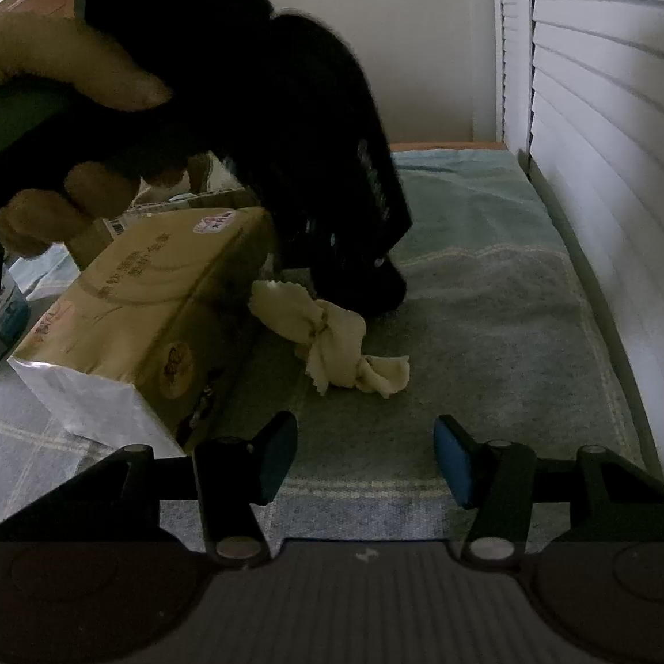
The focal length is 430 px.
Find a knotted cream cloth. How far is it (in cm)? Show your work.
Position in the image: (333, 347)
Endpoints: (255, 281), (388, 397)
Apparent span = sqrt((388 - 255)^2 + (397 - 281)^2) = 176 px
True span ≈ 8.4 cm
Distance = focal length * true span / apparent span = 430 * 8.4 / 176 = 20.5 cm
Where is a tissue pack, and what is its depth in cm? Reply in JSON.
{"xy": [151, 321], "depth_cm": 15.8}
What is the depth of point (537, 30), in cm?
31.7
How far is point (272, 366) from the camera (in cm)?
21.2
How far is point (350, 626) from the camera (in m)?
0.04
